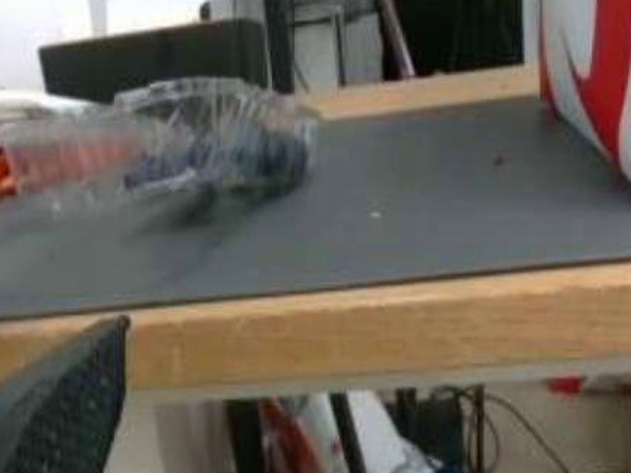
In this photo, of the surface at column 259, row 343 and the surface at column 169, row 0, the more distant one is the surface at column 169, row 0.
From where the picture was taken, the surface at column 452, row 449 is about 1558 millimeters away.
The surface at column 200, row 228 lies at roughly 404 millimeters from the camera.
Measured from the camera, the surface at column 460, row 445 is 1573 millimeters away.
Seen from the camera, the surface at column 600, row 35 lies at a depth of 362 millimeters.
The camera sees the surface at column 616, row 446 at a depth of 1686 millimeters.
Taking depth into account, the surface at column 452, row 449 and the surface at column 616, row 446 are 443 millimeters apart.
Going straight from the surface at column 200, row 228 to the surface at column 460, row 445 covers 1278 millimeters.
